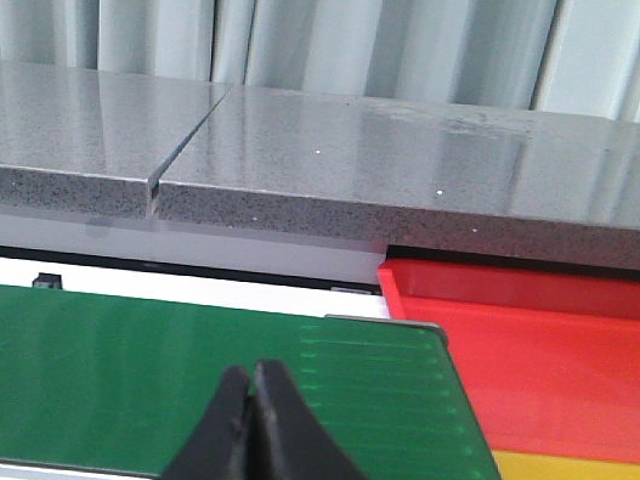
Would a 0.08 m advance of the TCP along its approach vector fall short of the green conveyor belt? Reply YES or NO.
YES

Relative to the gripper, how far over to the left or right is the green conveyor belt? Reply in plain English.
Just about 0.102 m to the left.

